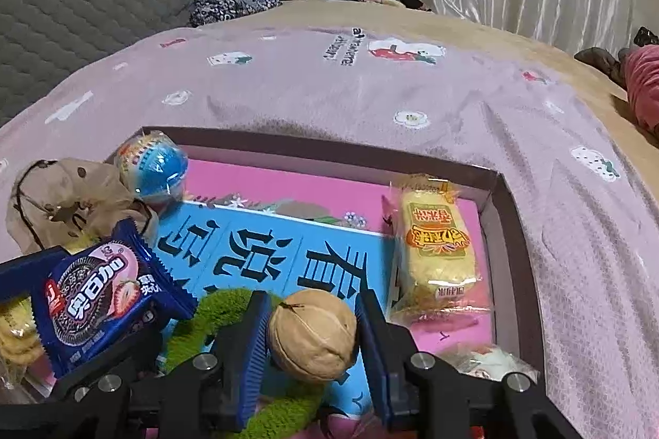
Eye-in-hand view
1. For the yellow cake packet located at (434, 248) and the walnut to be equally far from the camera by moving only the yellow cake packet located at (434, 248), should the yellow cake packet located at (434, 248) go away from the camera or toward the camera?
toward the camera
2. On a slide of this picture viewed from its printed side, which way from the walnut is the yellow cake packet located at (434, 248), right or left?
right
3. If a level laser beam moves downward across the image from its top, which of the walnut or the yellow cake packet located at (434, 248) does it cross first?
the yellow cake packet
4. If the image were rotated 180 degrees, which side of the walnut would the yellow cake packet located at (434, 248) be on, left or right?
left
